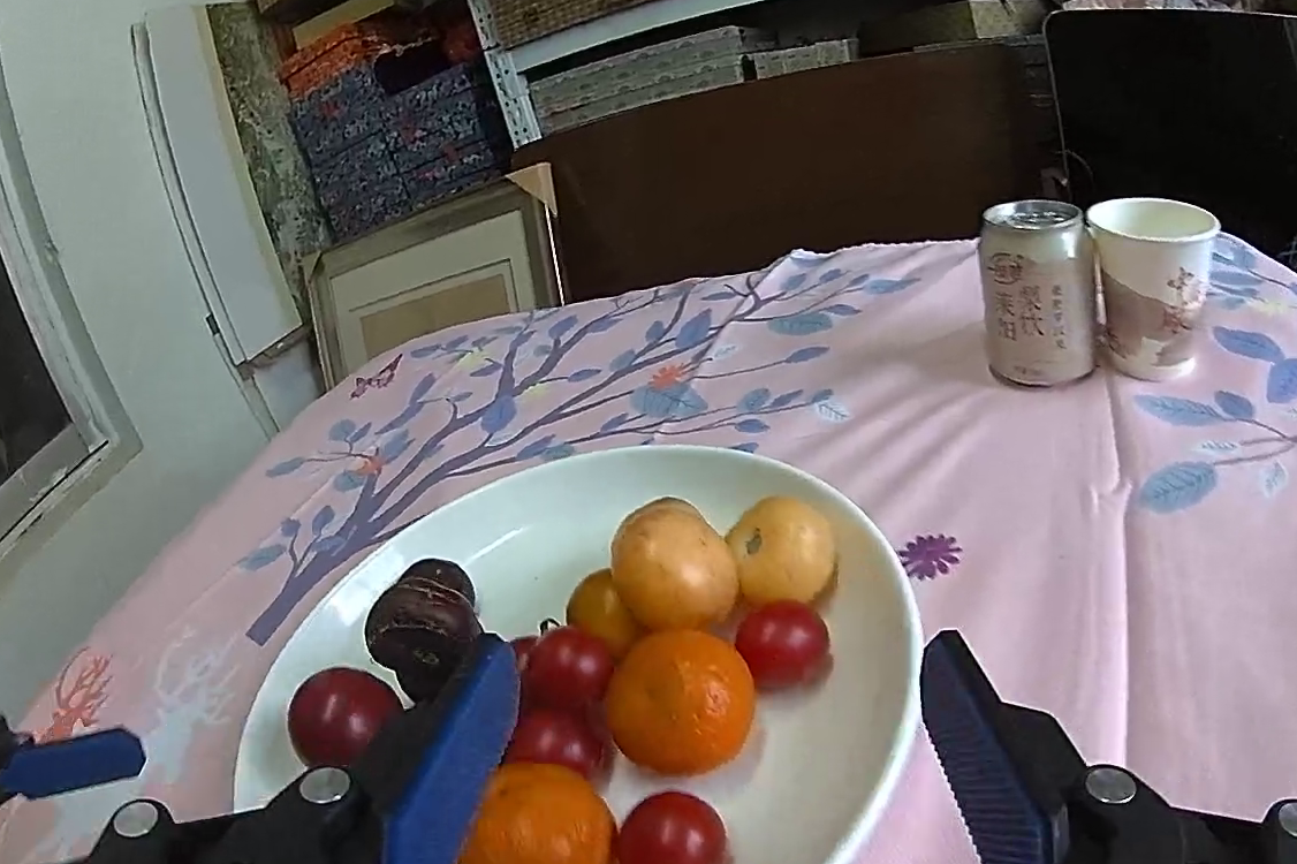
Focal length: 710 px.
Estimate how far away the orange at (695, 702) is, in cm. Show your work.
Physical size ≈ 4.4 cm
Edges: (605, 702), (755, 702)
Size in pixels = 755 − 605 = 150 px
Distance from the camera = focal length × physical size / size in pixels = 710 × 4.4 / 150 = 20.8 cm
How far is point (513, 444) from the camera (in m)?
0.455
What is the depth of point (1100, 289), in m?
0.355
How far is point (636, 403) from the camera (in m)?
0.458
